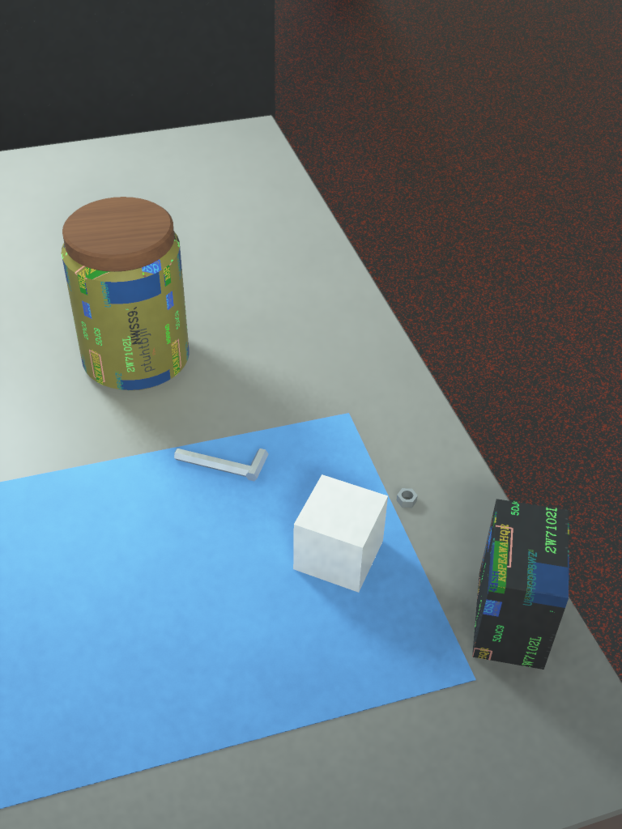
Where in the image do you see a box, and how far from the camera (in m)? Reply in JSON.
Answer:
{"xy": [521, 584], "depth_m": 0.558}

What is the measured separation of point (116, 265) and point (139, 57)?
1496 mm

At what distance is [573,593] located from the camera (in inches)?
56.55

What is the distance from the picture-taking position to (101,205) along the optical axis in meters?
0.738

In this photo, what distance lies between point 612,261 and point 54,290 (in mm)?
1481

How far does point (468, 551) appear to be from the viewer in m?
0.672

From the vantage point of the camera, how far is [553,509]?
599 mm

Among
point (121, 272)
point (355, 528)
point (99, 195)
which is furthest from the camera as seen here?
point (99, 195)

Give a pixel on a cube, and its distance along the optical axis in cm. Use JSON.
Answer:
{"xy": [339, 533], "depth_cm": 62.0}

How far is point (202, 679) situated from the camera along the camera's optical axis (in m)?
0.596

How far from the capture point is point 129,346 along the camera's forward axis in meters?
0.745

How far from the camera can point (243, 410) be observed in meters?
0.769

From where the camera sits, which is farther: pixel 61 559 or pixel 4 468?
pixel 4 468

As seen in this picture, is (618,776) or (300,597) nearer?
(618,776)

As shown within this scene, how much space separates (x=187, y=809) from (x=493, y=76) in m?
2.509

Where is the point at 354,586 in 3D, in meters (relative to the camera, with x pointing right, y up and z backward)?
(0.029, -0.114, -0.642)

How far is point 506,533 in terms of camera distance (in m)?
0.585

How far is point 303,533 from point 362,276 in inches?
13.71

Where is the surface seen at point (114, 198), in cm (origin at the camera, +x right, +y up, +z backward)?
(-15.1, 16.6, -74.5)
